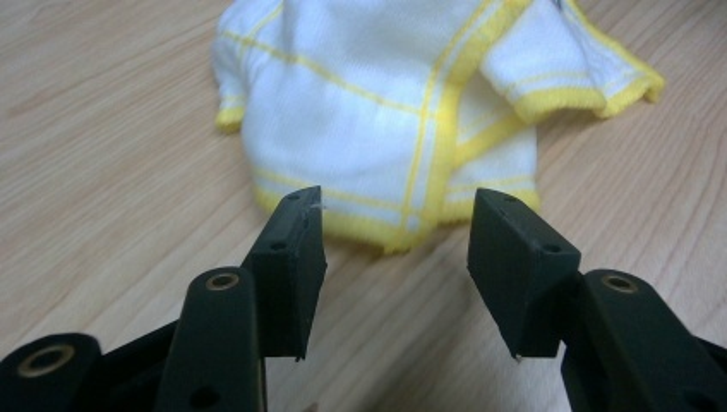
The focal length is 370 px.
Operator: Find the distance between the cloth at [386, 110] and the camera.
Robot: It's roughly 113 mm from the lens.
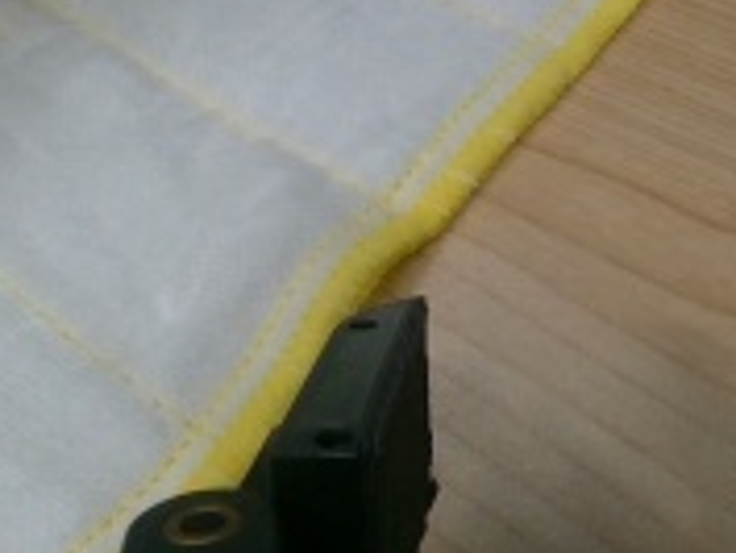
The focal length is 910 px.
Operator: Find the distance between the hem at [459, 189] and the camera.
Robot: It's roughly 150 mm from the lens.
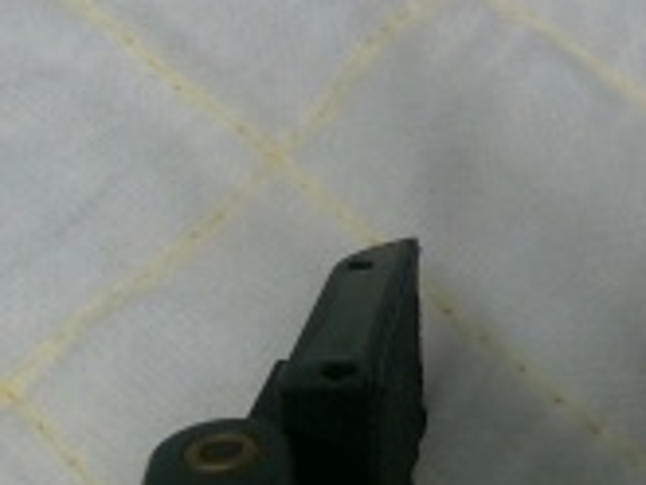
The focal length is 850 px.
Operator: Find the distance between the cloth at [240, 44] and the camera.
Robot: It's roughly 140 mm from the lens.
